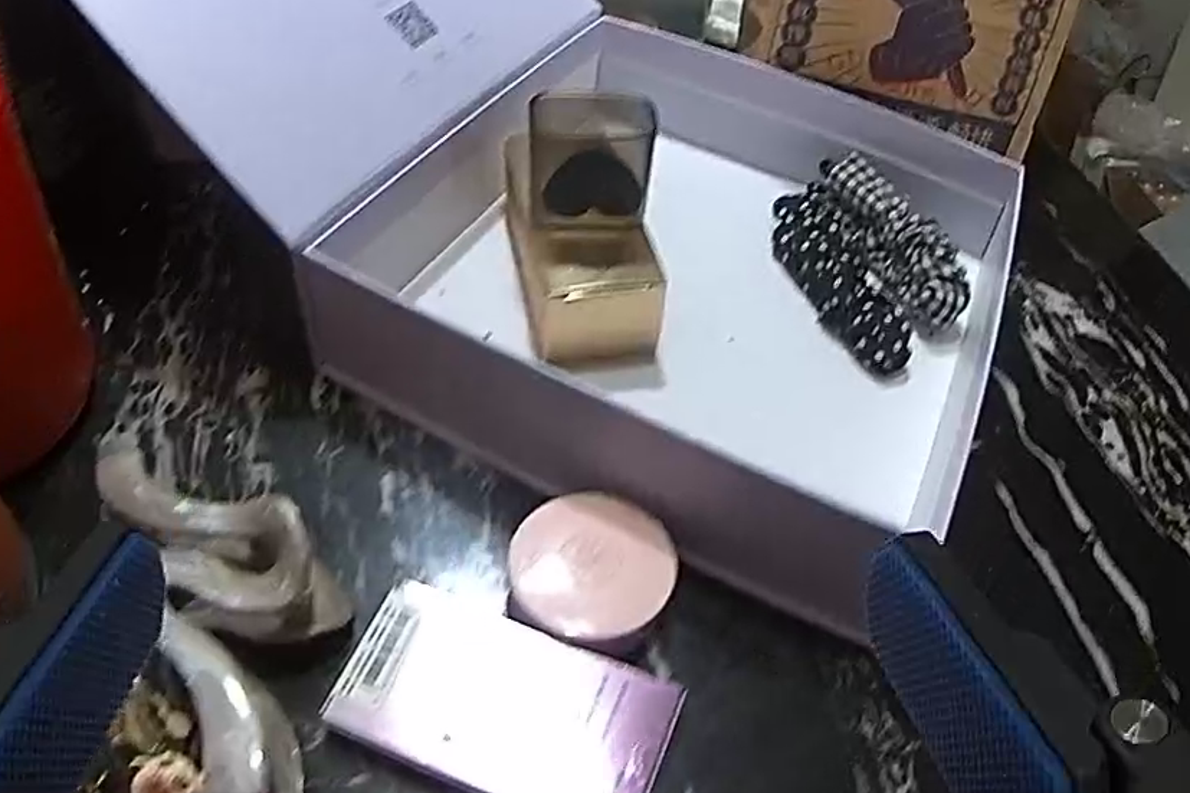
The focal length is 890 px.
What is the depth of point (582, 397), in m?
0.25
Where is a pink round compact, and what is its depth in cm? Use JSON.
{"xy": [592, 576], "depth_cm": 24.6}
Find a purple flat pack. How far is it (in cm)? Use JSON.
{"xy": [507, 710], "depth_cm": 22.0}
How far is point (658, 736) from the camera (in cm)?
21.4
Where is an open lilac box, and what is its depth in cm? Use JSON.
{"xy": [626, 458], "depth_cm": 25.9}
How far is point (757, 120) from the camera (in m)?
0.41
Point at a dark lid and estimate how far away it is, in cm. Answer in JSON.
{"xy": [593, 161], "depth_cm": 30.4}
